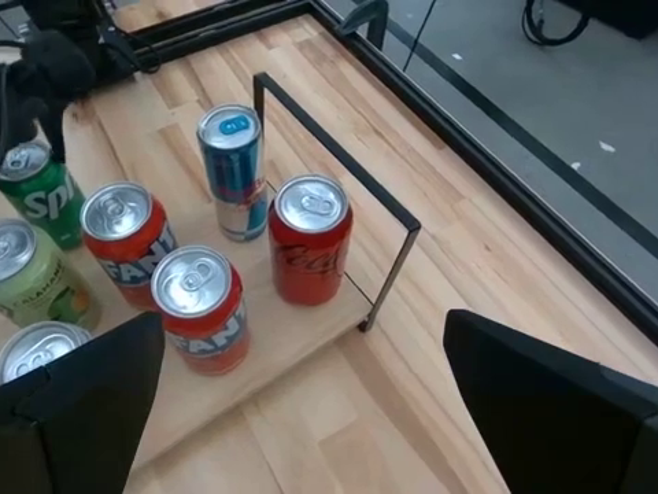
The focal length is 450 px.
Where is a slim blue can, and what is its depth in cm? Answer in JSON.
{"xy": [230, 128], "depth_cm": 36.3}
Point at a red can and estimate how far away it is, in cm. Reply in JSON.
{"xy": [309, 210], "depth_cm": 33.0}
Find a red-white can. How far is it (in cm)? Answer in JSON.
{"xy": [196, 280], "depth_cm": 30.3}
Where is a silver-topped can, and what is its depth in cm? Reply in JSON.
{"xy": [47, 340], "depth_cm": 28.6}
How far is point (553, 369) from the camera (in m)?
0.07
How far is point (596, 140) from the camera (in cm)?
170.8
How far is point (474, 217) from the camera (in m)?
0.52
